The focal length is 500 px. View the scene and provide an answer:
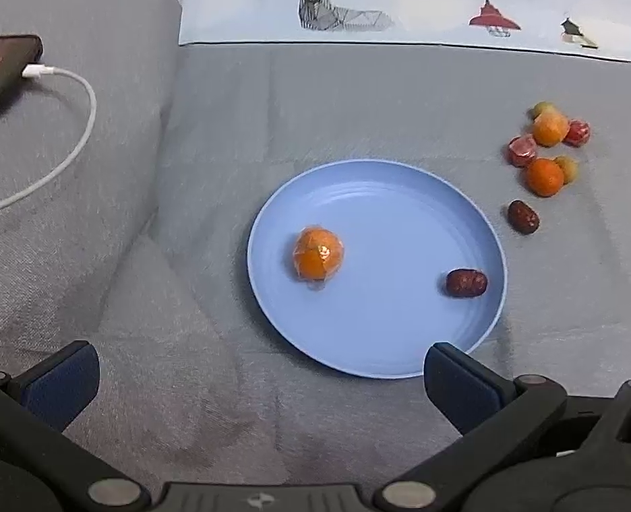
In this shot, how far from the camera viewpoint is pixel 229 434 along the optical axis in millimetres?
291

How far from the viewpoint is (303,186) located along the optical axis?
1.374 ft

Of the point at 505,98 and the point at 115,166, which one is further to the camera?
the point at 505,98

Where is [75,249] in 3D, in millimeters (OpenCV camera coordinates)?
(-137, -3, 265)

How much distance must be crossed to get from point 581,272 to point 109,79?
1.389ft

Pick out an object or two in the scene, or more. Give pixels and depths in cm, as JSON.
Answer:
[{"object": "blue plate", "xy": [387, 348], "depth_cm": 35.5}, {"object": "orange", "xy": [317, 253], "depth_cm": 36.6}]

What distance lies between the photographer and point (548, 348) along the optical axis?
36.0 centimetres

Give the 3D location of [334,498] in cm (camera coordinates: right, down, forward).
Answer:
(0.3, 3.3, 6.3)

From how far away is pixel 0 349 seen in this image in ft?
0.679

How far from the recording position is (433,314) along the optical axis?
0.372 metres

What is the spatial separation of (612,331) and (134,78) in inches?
17.49

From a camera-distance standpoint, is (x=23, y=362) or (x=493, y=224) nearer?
(x=23, y=362)

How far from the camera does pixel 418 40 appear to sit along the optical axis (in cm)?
59.4

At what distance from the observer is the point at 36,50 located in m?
0.288

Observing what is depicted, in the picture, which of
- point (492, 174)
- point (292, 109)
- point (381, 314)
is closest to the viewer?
point (381, 314)

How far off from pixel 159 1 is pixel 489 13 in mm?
463

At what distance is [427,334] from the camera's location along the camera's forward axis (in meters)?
0.363

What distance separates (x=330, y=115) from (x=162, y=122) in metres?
0.191
